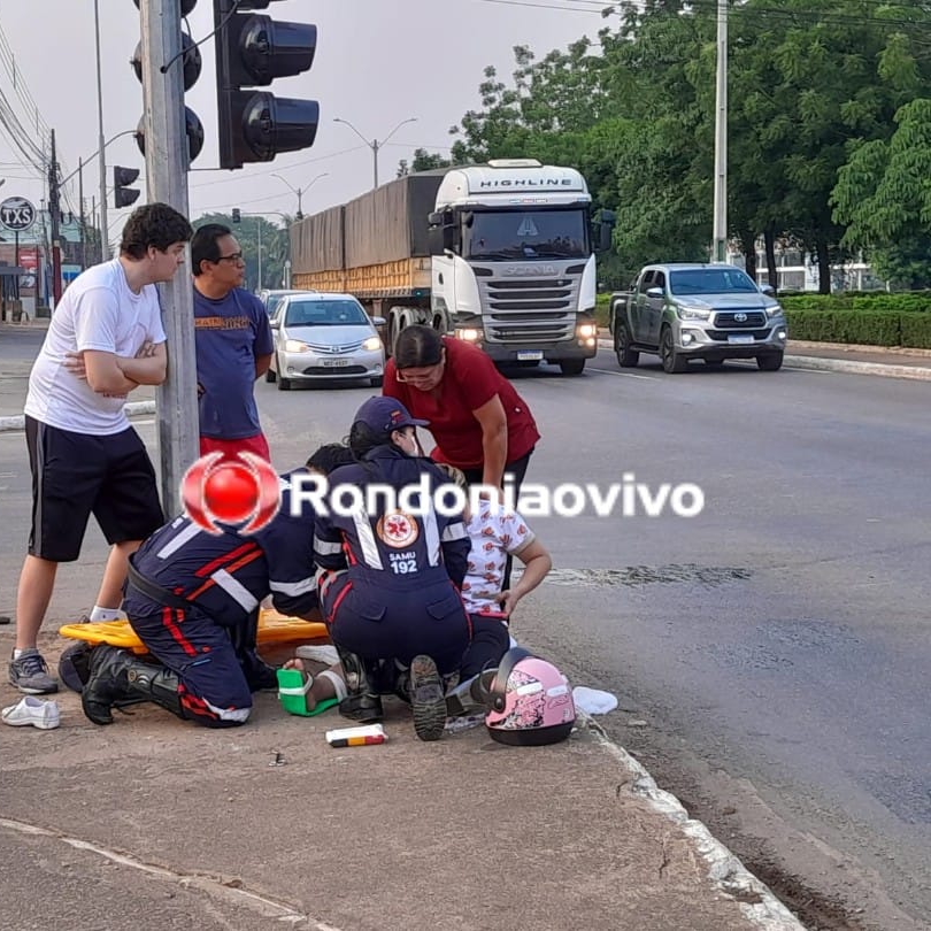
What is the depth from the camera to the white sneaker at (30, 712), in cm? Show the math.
Opposite edges: (1, 711), (60, 717)
Actual size parallel to the image plane ~ 22.2 cm
Apparent size = sqrt((60 - 1)**2 + (717 - 711)**2) = 59 px
Focal length ~ 1450 px
Distance = focal length * actual size / apparent size = 1450 * 22.2 / 59 = 545.6 cm
